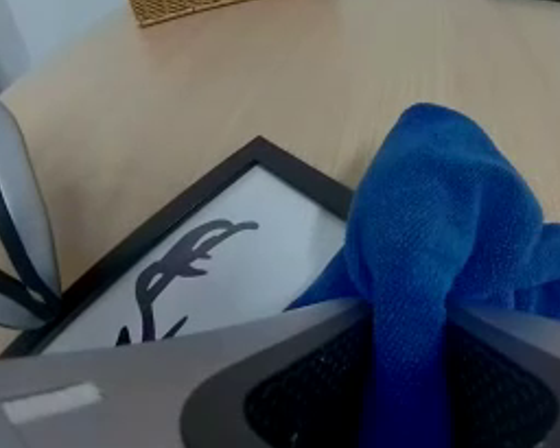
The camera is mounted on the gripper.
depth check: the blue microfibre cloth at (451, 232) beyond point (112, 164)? No.
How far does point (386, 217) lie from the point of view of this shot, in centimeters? 10.1 cm.
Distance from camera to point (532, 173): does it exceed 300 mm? No.
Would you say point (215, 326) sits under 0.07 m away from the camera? No.
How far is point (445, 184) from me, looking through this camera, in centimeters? 9.5 cm.
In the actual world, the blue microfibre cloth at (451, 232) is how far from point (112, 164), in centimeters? 24.3 cm.
